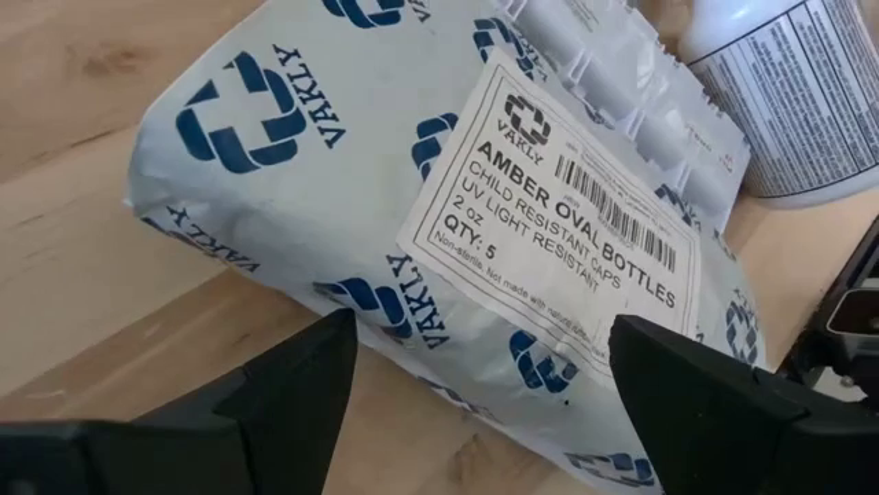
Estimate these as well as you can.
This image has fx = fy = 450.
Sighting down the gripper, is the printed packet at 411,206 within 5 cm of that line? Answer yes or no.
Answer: Yes
